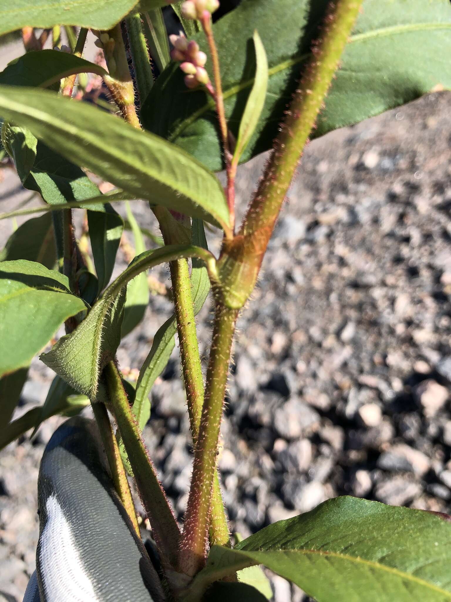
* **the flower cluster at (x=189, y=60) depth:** 18 cm.
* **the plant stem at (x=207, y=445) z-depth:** 19 cm.
